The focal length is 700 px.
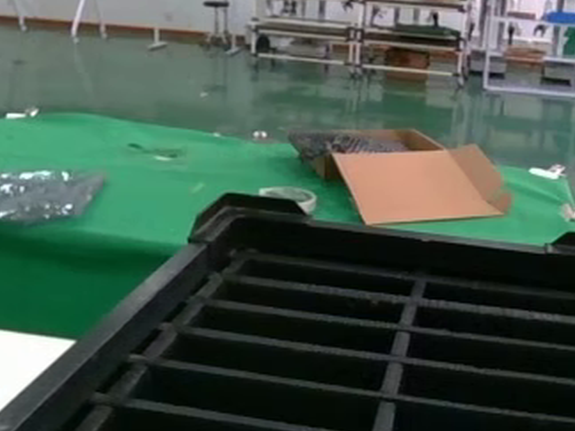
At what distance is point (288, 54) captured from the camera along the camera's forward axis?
633.7 centimetres

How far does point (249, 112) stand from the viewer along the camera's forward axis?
15.140 feet

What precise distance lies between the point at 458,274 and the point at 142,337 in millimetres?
230

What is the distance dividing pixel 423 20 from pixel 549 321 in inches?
223.98

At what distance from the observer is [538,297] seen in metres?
0.486

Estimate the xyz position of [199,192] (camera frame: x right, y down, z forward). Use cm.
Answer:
(-12.2, -3.3, 101.5)

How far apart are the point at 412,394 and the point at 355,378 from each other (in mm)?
34

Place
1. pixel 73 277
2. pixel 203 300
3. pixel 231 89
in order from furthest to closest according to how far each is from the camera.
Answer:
pixel 231 89 > pixel 73 277 > pixel 203 300

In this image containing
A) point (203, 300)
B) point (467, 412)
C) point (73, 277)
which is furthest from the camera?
point (73, 277)

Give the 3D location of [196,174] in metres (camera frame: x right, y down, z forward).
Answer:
(-0.136, -0.063, 1.088)

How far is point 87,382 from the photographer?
1.212 ft

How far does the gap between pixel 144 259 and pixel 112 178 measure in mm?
269

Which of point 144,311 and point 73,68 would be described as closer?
point 144,311

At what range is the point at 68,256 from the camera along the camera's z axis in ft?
2.868

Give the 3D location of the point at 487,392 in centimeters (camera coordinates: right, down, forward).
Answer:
(11.4, 10.2, 39.1)

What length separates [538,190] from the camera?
1.106 metres

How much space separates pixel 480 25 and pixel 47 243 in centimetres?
547.7

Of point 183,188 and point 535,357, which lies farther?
point 183,188

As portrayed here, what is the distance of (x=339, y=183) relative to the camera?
108.5 cm

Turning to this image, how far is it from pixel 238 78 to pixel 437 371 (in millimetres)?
5391

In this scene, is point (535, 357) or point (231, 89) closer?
point (535, 357)

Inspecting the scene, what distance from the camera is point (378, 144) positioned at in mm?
1254

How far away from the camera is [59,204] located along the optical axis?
903mm
